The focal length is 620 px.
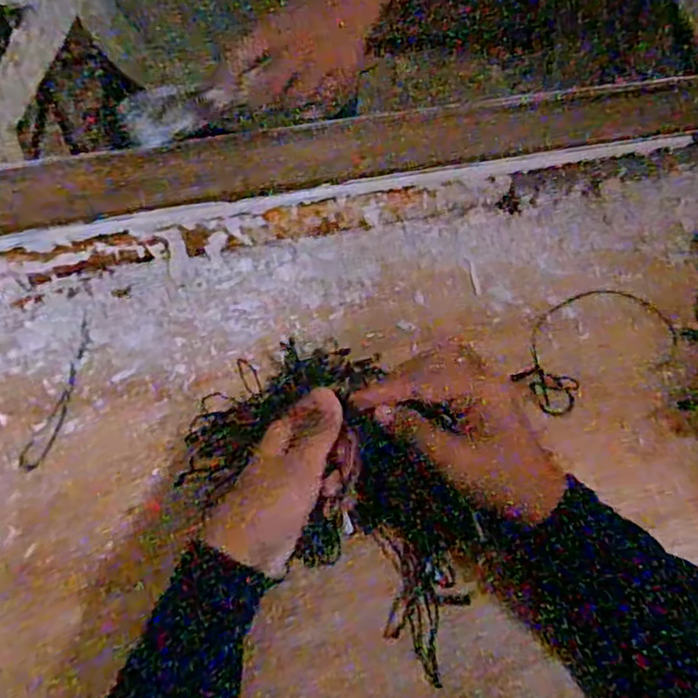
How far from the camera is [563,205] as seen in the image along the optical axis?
657mm

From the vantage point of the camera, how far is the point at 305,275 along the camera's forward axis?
1.987 feet

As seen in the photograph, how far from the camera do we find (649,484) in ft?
1.540

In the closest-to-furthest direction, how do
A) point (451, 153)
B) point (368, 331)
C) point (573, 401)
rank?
point (573, 401) < point (368, 331) < point (451, 153)

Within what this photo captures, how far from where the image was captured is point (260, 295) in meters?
0.594

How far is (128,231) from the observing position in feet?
1.959

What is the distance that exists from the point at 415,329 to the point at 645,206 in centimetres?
32.6

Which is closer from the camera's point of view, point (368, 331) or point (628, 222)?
point (368, 331)

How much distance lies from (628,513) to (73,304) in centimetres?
50.4

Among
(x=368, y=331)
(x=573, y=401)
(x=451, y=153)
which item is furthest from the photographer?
(x=451, y=153)

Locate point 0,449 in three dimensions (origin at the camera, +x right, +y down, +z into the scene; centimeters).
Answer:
(-25.6, 7.1, 51.1)

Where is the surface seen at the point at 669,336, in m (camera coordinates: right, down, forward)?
(0.296, -0.010, 0.541)

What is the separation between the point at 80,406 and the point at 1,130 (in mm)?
1168

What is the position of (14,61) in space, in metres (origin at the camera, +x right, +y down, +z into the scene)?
(-0.693, -0.605, 1.324)

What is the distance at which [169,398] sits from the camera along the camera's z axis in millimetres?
528

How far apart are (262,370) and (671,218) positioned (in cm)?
47.0

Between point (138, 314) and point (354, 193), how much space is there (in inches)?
9.13

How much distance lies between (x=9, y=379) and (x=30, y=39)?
42.00 inches

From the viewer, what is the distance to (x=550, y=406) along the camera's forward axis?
50.5cm

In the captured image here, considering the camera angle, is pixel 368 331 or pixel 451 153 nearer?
pixel 368 331

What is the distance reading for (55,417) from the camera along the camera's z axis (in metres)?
0.527

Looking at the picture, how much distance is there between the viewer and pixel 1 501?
0.483 metres
